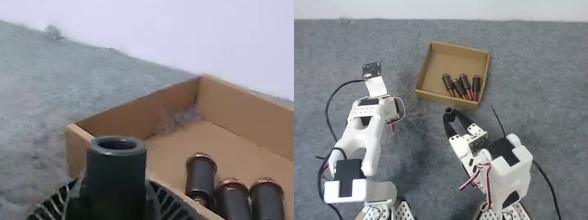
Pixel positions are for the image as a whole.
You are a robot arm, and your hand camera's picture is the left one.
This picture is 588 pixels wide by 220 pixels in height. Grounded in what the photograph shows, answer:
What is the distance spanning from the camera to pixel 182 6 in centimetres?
47.3

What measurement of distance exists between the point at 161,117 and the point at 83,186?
0.736 feet

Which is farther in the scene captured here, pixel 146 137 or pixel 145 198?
pixel 146 137

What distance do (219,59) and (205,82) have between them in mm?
143

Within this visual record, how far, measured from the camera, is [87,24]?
0.550m

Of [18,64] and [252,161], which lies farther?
[18,64]

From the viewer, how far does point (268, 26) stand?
1.432 feet

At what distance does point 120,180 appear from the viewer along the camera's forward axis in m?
0.112

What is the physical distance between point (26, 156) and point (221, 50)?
28.8 cm

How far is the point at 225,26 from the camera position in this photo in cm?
46.0

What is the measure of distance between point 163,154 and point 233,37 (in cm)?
21.5

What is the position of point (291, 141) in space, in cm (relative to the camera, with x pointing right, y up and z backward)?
(11.7, -2.6, -31.4)

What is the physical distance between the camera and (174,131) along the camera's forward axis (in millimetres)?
348

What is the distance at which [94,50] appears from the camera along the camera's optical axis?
53.4cm

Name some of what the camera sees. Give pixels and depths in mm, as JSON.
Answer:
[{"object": "box", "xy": [130, 119], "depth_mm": 311}, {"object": "black sleeve", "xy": [115, 185], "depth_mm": 113}]

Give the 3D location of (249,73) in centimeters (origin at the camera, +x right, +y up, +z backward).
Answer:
(12.8, 4.5, -47.5)

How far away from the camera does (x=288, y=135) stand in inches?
12.36

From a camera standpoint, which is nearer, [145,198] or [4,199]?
[145,198]
